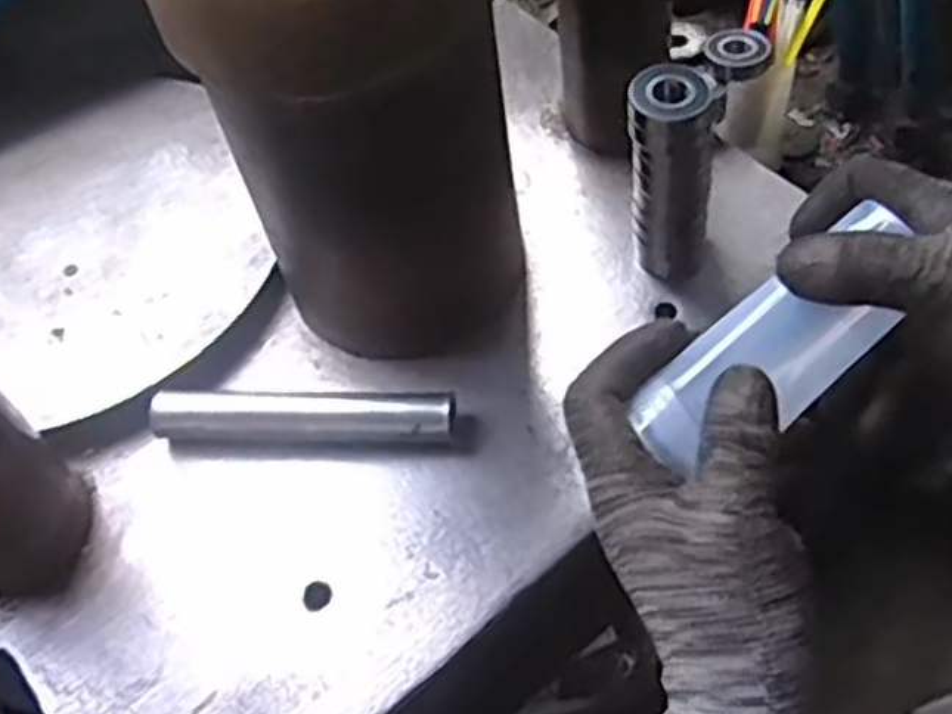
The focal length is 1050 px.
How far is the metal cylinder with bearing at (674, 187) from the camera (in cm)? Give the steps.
Edges: (674, 62), (674, 284)
Physical size ≈ 11.1 cm
Apparent size = 284 - 62 = 222 px
Distance from the camera = focal length × physical size / apparent size = 1050 × 11.1 / 222 = 52.5 cm
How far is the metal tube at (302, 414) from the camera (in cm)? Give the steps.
Edges: (148, 416), (456, 418)
Physical size ≈ 15.2 cm
Apparent size = √((456 - 148)² + (418 - 416)²) = 308 px
Distance from the camera = focal length × physical size / apparent size = 1050 × 15.2 / 308 = 51.8 cm
